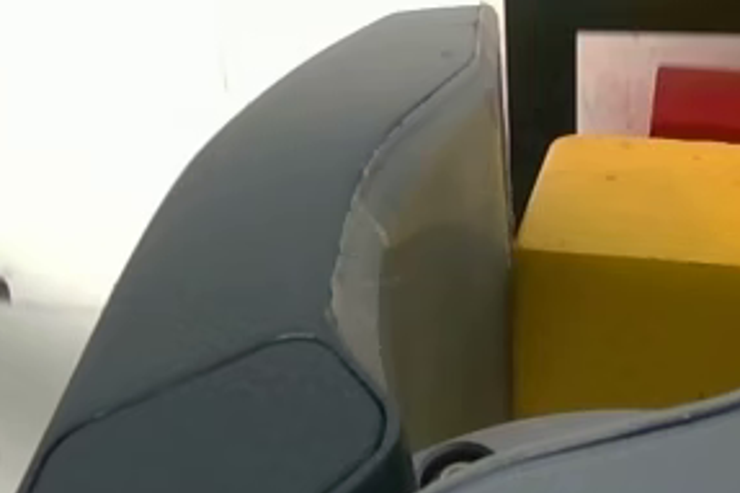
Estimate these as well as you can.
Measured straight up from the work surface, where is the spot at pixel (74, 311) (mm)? About 0 mm.
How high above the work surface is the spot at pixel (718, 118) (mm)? About 30 mm.
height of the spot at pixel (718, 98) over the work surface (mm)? About 19 mm.
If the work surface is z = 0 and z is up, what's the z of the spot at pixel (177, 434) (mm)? About 191 mm.
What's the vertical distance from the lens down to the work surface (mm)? About 243 mm.
